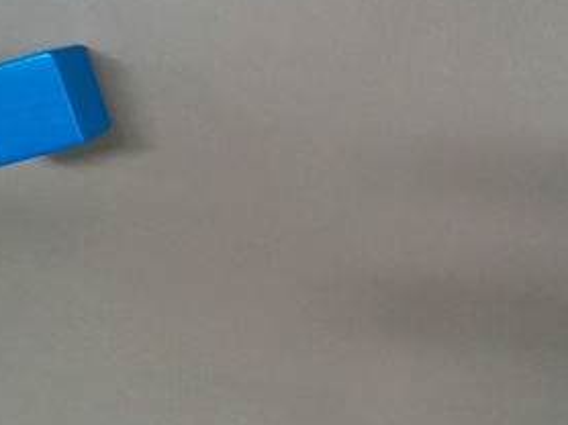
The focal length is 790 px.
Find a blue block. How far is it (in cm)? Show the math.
Location: (39, 107)
Endpoints: (22, 58), (51, 152)
Size in the image = √((51 − 22)² + (152 − 58)²) = 98 px
Actual size ≈ 4.8 cm
Distance from the camera = focal length × actual size / size in the image = 790 × 4.8 / 98 = 38.7 cm
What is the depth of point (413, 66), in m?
0.44
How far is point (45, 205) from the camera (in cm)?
45.9
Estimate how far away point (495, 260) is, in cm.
46.9
